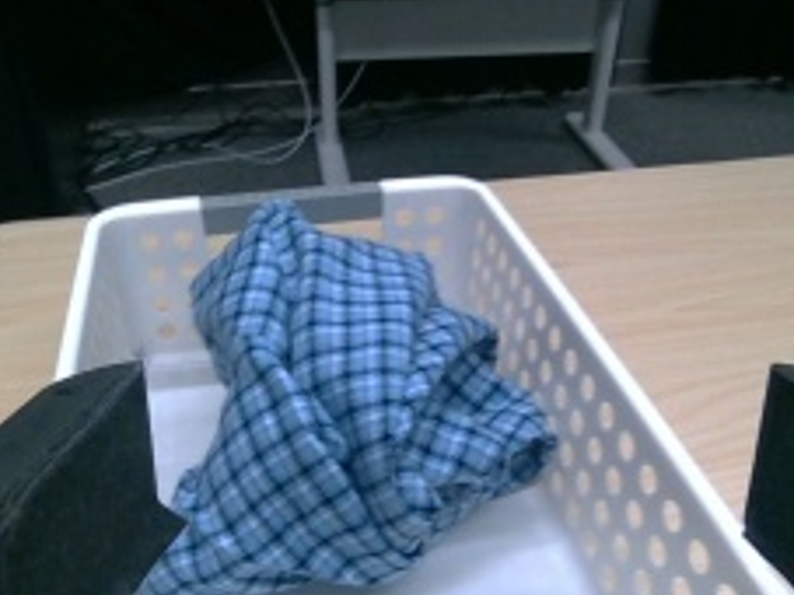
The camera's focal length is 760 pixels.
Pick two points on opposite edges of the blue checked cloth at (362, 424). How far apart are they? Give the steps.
Real span ≈ 11.9 cm
Edge pixels: (336, 586), (391, 247)
Apparent span = √((391 - 336)² + (586 - 247)²) = 343 px
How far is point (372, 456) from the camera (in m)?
0.208
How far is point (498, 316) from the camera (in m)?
0.323
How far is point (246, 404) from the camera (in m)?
0.224
